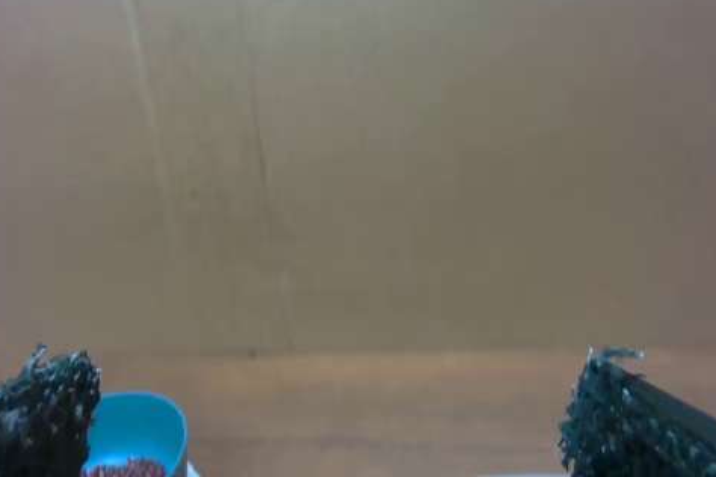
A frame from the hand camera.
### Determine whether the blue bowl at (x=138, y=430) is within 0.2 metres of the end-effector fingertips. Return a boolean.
False

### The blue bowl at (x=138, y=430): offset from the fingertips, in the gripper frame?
Left: 0.188 metres / down: 0.306 metres / forward: 0.248 metres

